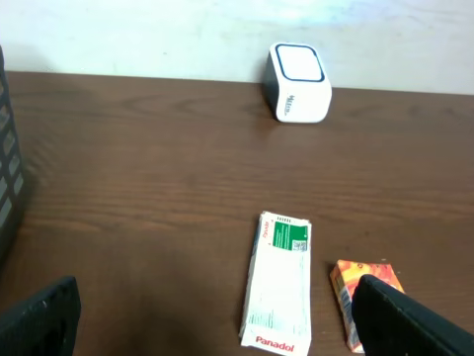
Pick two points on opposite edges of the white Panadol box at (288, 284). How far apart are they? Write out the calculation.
Actual size ≈ 5.5 cm
Opposite edges: (248, 279), (310, 288)
Apparent size = sqrt((310 - 248)^2 + (288 - 279)^2) = 63 px
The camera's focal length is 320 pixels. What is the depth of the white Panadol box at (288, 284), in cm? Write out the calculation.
Depth = focal length * actual size / apparent size = 320 * 5.5 / 63 = 27.9 cm
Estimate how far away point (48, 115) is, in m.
0.457
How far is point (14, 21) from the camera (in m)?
0.499
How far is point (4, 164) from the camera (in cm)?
25.8
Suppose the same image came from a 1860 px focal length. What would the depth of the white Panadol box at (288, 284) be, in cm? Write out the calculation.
Depth = focal length * actual size / apparent size = 1860 * 5.5 / 63 = 162.4 cm
